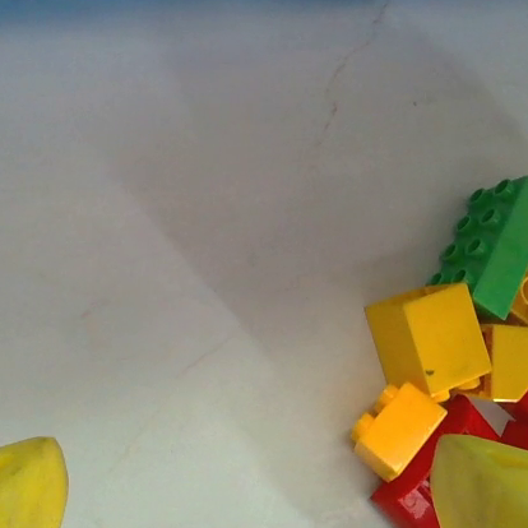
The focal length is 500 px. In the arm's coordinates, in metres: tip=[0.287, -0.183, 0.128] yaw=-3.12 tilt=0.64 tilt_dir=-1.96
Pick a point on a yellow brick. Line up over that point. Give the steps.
Yellow brick: at (388, 436)
Where the gripper would land: (168, 400)
Gap right in the picture ≈ 0.081 m
Gap up in the picture ≈ -0.014 m
Picture right, in the arm's axes = (cos(yaw), sin(yaw)) = (cos(-3.12), sin(-3.12)) = (-1.000, -0.022)
Picture up, in the arm's axes = (-sin(yaw), cos(yaw)) = (0.022, -1.000)
Move = gap right × picture right + gap up × picture up = 0.081 × (-1.000, -0.022) + (-0.014) × (0.022, -1.000) = (-0.081, 0.012) m
New position = tip + move = (0.287, -0.183) + (-0.081, 0.012) = (0.206, -0.171) m
Length of the move = √((-0.081)² + 0.012²) = 0.082 m
Lined up before moving (within 0.02 m)? 0.082 ≥ 0.02, so no
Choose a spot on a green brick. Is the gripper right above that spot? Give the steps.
Green brick: at (499, 232)
Where the gripper would land: (168, 400)
Gap right in the picture ≈ 0.136 m
Gap up in the picture ≈ 0.068 m
Picture right, in the arm's axes = (cos(yaw), sin(yaw)) = (cos(-3.12), sin(-3.12)) = (-1.000, -0.022)
Picture up, in the arm's axes = (-sin(yaw), cos(yaw)) = (0.022, -1.000)
Move = gap right × picture right + gap up × picture up = 0.136 × (-1.000, -0.022) + 0.068 × (0.022, -1.000) = (-0.135, -0.071) m
New position = tip + move = (0.287, -0.183) + (-0.135, -0.071) = (0.152, -0.254) m
Length of the move = √((-0.135)² + (-0.071)²) = 0.153 m
Lined up (within 0.02 m)? 0.153 ≥ 0.02, so no
